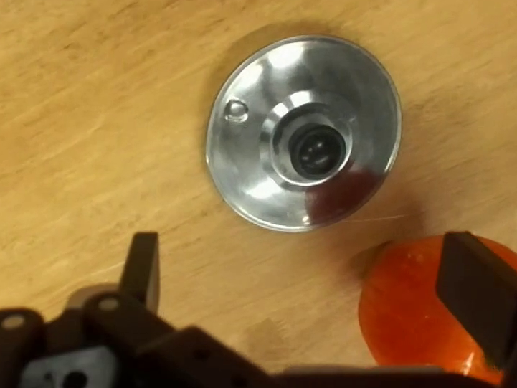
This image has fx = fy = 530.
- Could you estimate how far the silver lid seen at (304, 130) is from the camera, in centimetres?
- Roughly 22.7 centimetres
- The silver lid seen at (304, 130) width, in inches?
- Roughly 3.6 inches
